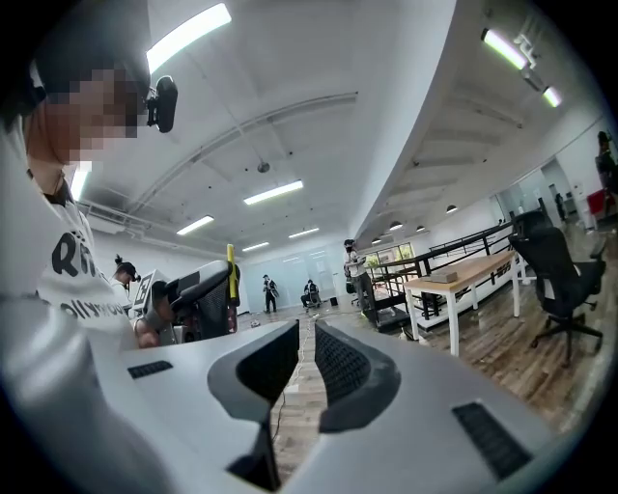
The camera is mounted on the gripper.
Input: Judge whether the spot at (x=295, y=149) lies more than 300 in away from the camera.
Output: No
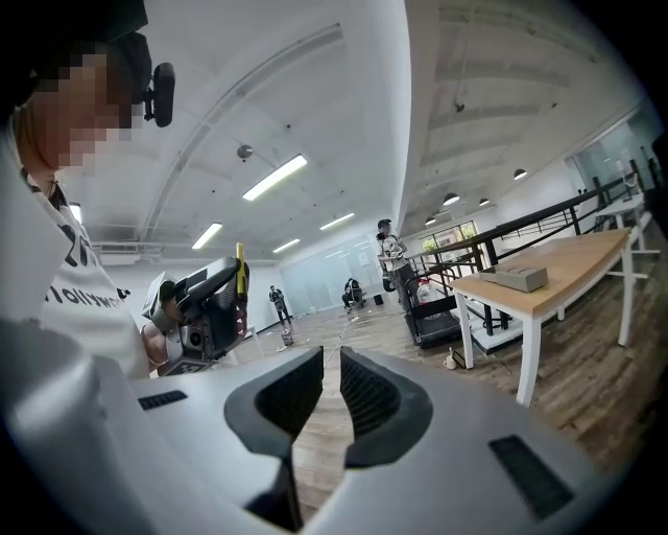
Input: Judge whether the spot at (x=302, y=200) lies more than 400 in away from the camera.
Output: No
